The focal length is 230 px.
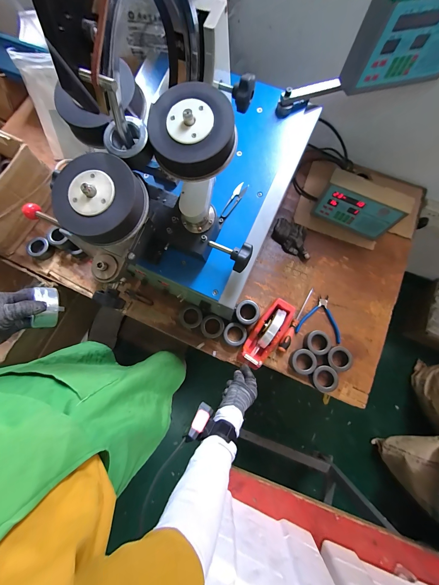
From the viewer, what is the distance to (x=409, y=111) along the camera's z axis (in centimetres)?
64.7

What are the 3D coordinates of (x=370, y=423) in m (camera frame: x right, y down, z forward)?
(0.784, 0.684, 1.207)

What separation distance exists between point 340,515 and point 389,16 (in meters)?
1.033

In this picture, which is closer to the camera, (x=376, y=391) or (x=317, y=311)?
(x=317, y=311)

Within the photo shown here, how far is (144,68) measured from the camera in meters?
0.642

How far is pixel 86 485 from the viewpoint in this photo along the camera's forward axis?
24.5 cm

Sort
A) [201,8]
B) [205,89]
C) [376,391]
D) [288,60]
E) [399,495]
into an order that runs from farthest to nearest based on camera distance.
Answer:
[376,391] > [399,495] > [288,60] > [201,8] > [205,89]

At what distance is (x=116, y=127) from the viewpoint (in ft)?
1.149

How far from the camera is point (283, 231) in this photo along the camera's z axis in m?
0.751

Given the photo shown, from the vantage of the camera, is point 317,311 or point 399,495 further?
point 399,495

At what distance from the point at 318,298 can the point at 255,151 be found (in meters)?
0.452

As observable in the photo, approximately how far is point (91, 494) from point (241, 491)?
0.466 metres

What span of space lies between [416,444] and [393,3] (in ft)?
4.733

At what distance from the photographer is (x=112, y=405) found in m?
0.416

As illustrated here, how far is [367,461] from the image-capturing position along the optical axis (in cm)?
116.2

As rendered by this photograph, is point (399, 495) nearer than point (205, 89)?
No

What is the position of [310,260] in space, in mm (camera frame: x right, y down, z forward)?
(296, -103, 756)

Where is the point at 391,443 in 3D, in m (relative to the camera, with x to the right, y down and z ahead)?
(0.813, 0.715, 1.098)

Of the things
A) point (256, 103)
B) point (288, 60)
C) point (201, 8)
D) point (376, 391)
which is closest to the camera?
point (201, 8)

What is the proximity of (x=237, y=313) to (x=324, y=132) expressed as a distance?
643 mm

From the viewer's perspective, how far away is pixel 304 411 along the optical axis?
124.2 cm

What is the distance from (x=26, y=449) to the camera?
0.220 metres

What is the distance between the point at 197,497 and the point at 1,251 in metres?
0.872
